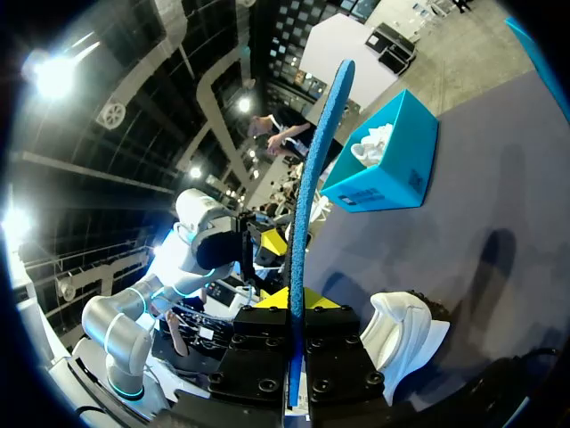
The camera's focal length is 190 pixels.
[request] Estimate depth: point (306, 206). A rough figure will do.
[reply] 9 centimeters
[request] Of point (271, 314) and point (271, 95), which lies nearer to the camera?
[reply] Point (271, 314)
[request] Need depth of point (370, 229) from the camera. A rough figure will do.
[reply] 51 centimeters
[request] Is point (310, 172) out past 15 centimeters from the camera? Reply YES or NO.
[reply] NO
[request] Estimate, in the real 3D scene, the distance from point (271, 95) to point (271, 314). A rough figure will do.
[reply] 820 centimeters
[request] Camera-to-point (265, 83) range? A rough figure will do.
[reply] 593 centimeters
[request] Can you tell how far point (270, 287) is from the camera? A rough figure will do.
[reply] 30 centimeters
